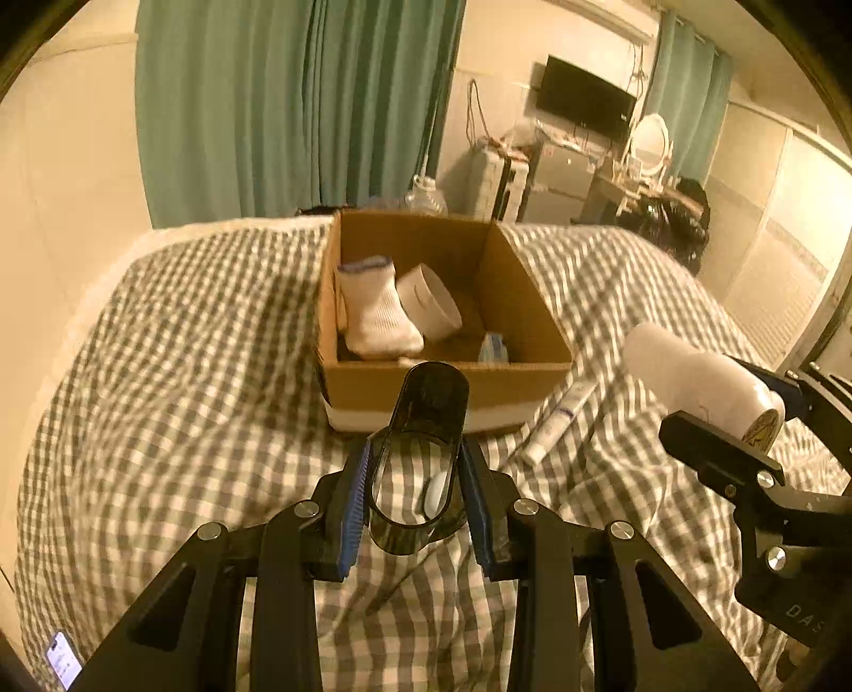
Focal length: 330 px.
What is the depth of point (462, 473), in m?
0.106
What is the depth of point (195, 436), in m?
0.214
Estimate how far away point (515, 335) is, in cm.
31.7
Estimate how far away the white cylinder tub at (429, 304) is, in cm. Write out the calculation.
Physical size ≈ 7.7 cm
Opposite edges: (407, 272), (450, 336)
Size in the image = √((450 - 407)² + (336 - 272)²) = 77 px
Distance from the camera = focal length · physical size / size in the image = 330 · 7.7 / 77 = 33.0 cm
